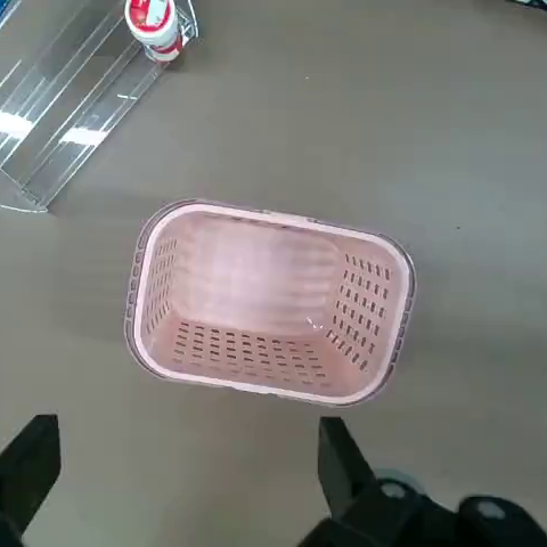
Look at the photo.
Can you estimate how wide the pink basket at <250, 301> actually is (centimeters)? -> Best guess: 19.8 centimeters.
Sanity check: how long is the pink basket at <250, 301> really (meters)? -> 0.295 meters end to end.
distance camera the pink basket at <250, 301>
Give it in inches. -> I'd estimate 25.3 inches.
